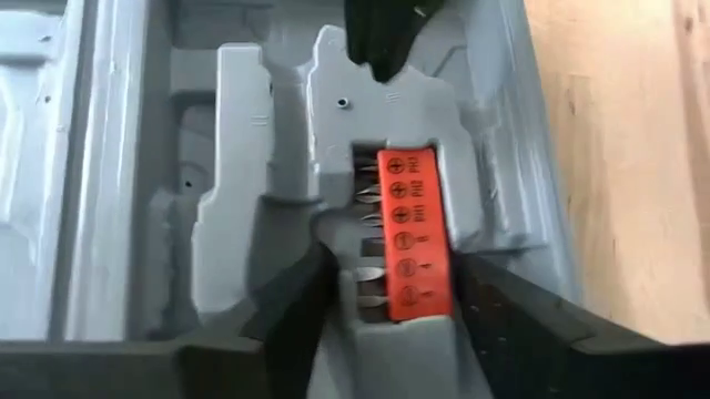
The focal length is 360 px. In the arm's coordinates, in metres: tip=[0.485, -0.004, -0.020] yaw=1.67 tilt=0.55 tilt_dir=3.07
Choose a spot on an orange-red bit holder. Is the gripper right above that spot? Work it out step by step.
Orange-red bit holder: pixel (407, 239)
Going straight down, the gripper lands at: (391, 265)
Gap right in the image: about 0.001 m
Gap up in the image: about 0.006 m
Image right, in the arm's axes = (cos(yaw), sin(yaw)) = (cos(1.67), sin(1.67)) = (-0.099, 0.995)
Image up, in the arm's axes = (-sin(yaw), cos(yaw)) = (-0.995, -0.099)
Move = gap right * image right + gap up * image up = 0.001 * (-0.099, 0.995) + 0.006 * (-0.995, -0.099) = (-0.006, 0.000) m
Target = tip + move = (0.485, -0.004) + (-0.006, 0.000) = (0.479, -0.004) m
Length of the move = sqrt((-0.006)^2 + 0.000^2) = 0.006 m
Lined up (within 0.02 m)? 0.006 < 0.02, so yes
